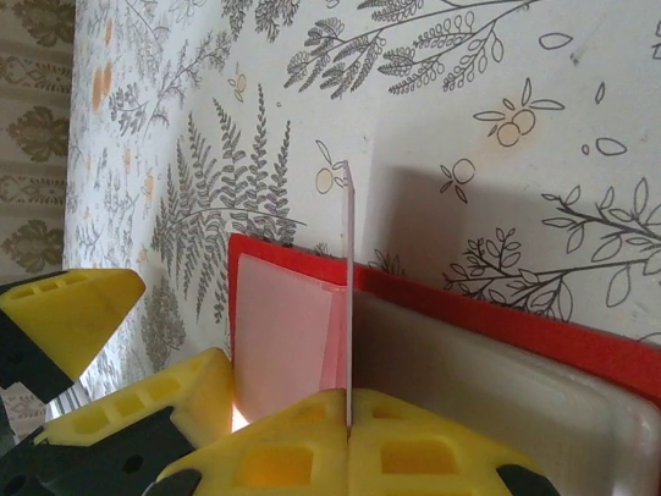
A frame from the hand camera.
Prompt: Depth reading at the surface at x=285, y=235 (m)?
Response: 0.163m

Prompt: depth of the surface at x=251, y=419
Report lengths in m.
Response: 0.172m

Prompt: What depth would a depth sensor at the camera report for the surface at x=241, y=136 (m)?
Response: 0.191m

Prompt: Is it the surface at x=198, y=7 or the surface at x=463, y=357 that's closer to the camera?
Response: the surface at x=463, y=357

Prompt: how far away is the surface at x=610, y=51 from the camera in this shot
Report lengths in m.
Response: 0.079m

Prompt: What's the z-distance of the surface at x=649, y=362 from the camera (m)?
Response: 0.072m

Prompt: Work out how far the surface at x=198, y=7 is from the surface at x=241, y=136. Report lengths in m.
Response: 0.088m

